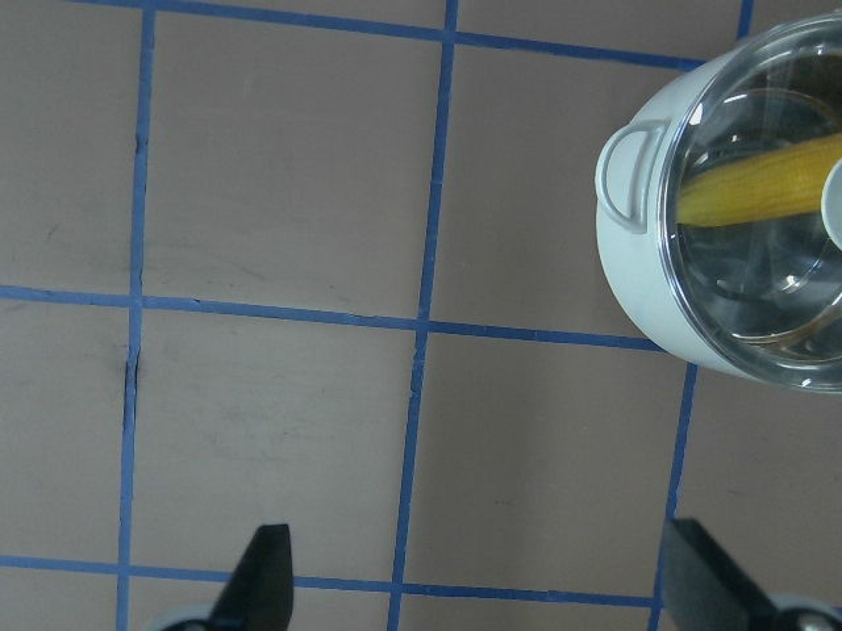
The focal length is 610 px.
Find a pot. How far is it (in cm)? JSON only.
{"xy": [632, 263], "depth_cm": 42.8}
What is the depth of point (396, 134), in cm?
50.4
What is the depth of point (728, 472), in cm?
54.9
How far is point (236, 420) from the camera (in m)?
0.524
